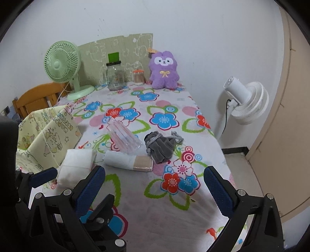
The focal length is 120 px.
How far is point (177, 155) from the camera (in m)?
0.235
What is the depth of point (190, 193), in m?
0.172
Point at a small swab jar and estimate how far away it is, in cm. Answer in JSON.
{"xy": [138, 76], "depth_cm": 55.1}
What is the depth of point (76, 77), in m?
0.490
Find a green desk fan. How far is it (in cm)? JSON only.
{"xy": [62, 64], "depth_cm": 33.8}
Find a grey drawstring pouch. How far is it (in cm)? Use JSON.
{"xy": [160, 145], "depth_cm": 21.8}
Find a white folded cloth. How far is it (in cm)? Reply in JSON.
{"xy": [75, 164], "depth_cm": 18.7}
